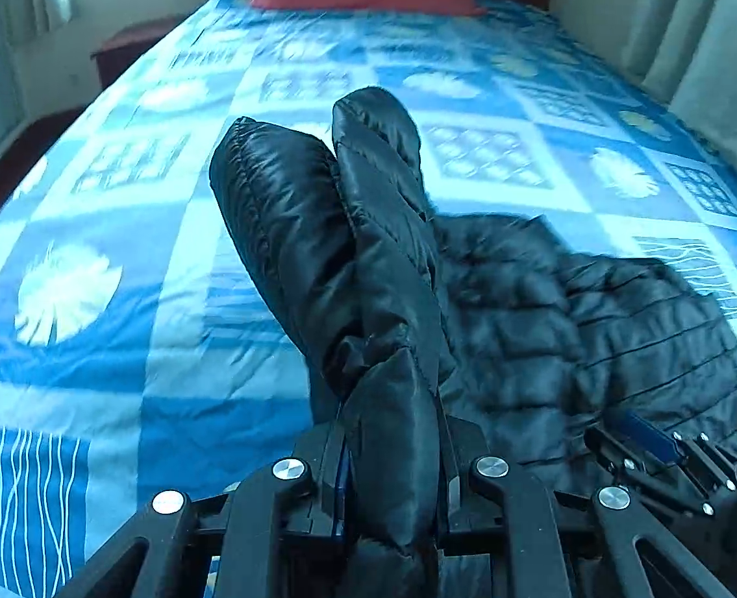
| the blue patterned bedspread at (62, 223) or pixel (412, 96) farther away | pixel (412, 96) |
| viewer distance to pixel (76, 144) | 47.7 cm |
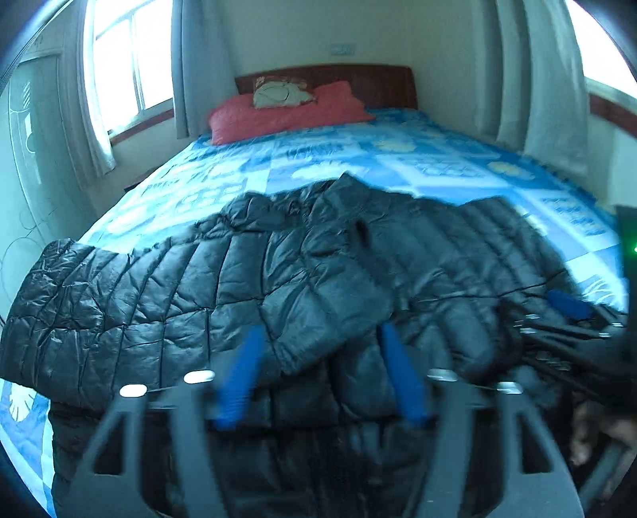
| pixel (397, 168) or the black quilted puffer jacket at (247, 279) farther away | pixel (397, 168) |
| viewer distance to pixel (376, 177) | 41.3 cm |
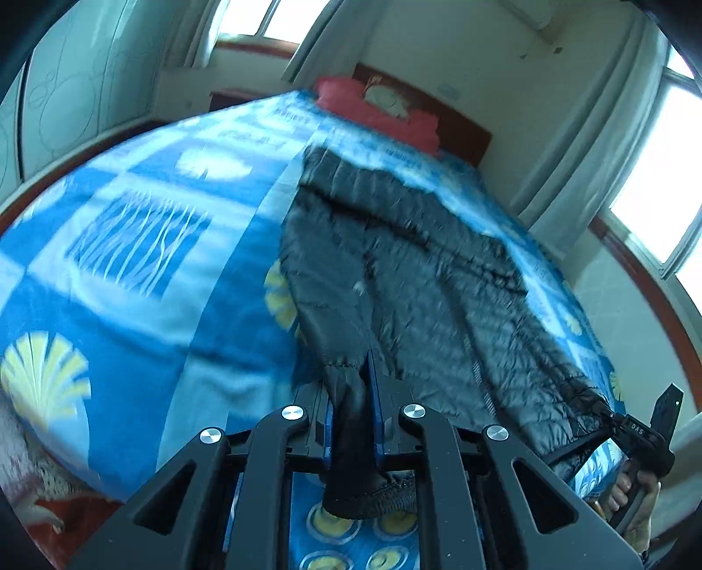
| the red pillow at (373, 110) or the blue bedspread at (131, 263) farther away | the red pillow |
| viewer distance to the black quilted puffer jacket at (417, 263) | 39.1 cm |
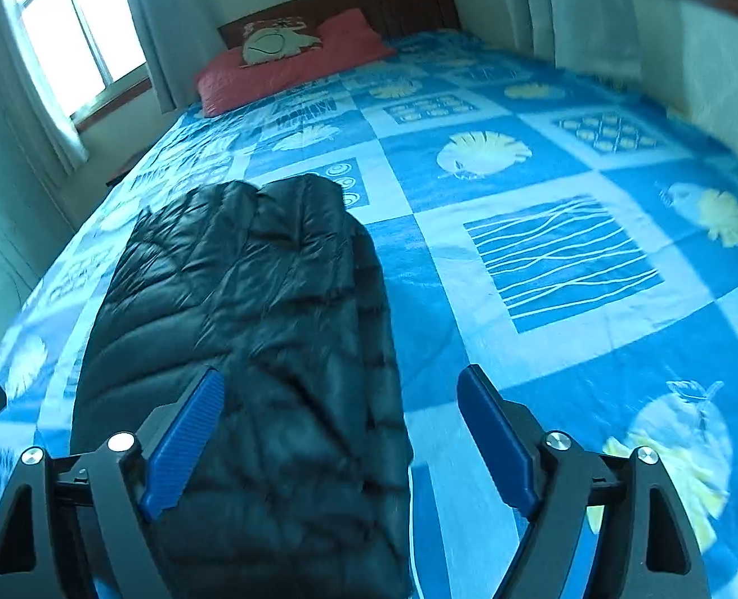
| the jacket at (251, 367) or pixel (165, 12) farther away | pixel (165, 12) |
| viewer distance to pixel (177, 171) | 73.2 cm |
